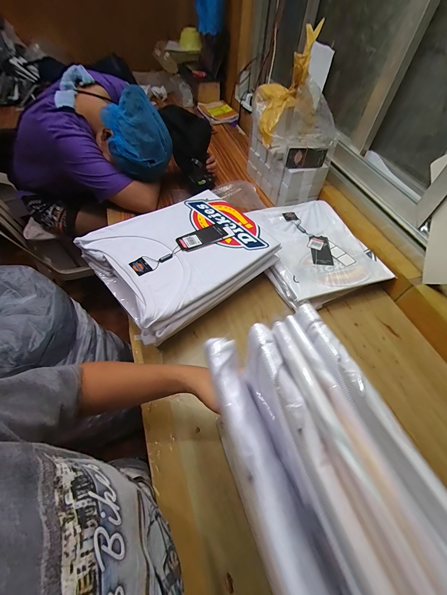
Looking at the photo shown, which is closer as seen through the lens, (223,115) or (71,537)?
(71,537)

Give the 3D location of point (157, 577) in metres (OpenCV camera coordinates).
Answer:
(-0.061, 0.260, 0.234)

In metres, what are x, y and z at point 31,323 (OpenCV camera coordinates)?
(-0.454, 0.063, 0.599)

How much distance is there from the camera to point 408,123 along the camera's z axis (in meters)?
0.649

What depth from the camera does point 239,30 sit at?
40.44 inches

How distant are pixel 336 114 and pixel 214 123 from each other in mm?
545

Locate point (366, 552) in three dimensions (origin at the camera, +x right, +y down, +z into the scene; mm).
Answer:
(73, 131, 130)

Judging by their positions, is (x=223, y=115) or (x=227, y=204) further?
(x=223, y=115)

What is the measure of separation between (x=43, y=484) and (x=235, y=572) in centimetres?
30.5

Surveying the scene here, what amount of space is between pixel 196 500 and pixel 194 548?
0.172 ft

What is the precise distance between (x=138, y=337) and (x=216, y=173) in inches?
26.38

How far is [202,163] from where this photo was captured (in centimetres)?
79.2

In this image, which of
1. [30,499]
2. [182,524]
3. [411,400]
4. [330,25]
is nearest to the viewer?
[30,499]

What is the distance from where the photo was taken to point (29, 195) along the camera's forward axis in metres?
0.924

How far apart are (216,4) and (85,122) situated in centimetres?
78.9

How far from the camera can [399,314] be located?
0.584 metres

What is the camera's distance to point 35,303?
0.660 meters

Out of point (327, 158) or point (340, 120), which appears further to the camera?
point (340, 120)

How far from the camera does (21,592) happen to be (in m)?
0.150

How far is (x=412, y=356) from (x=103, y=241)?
2.253 feet

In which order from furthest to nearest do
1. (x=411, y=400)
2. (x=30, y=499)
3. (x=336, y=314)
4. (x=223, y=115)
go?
1. (x=223, y=115)
2. (x=336, y=314)
3. (x=411, y=400)
4. (x=30, y=499)

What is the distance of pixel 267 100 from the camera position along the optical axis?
0.710 meters

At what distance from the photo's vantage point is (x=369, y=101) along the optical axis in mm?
648
